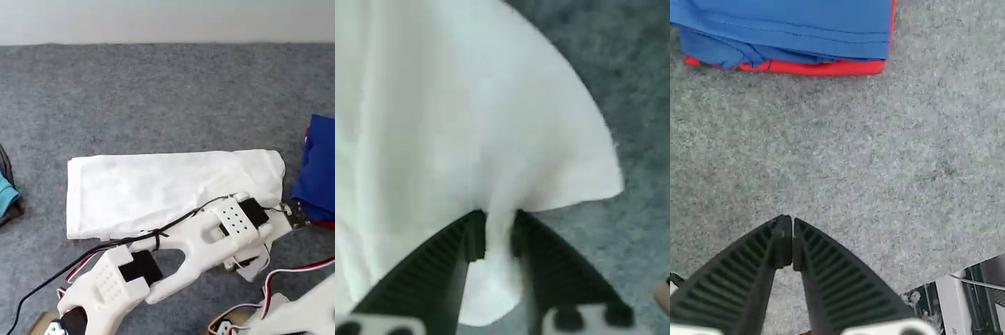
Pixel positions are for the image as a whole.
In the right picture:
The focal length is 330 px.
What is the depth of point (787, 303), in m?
0.284
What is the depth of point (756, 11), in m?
0.219
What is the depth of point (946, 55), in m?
0.301
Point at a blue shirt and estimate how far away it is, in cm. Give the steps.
Pixel: (779, 18)
Opposite edges: (680, 35), (892, 35)
Size in pixels = 892 − 680 = 212 px
Physical size ≈ 14.5 cm
Depth = focal length × physical size / size in pixels = 330 × 14.5 / 212 = 22.6 cm
